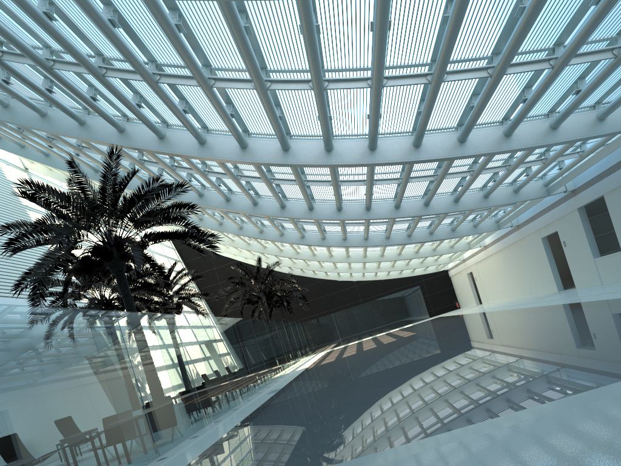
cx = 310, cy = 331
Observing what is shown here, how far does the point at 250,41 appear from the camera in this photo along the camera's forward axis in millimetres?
7949

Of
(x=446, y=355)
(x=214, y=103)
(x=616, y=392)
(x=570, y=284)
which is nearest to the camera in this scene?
(x=616, y=392)

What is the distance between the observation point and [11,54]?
362 inches

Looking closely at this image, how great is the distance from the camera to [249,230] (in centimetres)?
2413

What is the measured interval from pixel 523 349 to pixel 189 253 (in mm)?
38124

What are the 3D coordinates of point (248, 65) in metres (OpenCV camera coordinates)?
(-0.92, -3.96, 7.87)

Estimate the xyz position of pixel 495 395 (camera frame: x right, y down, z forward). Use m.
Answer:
(2.00, 0.70, 5.74)

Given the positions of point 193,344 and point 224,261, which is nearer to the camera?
point 193,344

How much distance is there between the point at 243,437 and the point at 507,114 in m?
8.53

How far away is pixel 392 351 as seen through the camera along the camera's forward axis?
58.0 feet

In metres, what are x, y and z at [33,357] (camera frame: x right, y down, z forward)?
(-3.44, 0.32, 6.57)

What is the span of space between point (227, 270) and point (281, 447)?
37.8 meters

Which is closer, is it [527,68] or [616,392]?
[616,392]

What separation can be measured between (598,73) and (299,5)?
18.5 feet

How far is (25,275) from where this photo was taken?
12.9 m

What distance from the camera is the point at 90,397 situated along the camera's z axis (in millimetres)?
7561

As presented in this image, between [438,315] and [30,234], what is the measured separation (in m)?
34.5

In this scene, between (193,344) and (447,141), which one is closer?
(447,141)

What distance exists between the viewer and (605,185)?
595 inches

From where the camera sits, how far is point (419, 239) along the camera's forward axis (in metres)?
23.4

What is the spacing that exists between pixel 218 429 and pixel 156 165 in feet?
27.9

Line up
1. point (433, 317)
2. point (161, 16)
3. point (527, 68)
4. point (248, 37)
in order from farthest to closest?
point (433, 317), point (527, 68), point (248, 37), point (161, 16)

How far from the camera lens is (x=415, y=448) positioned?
4569mm
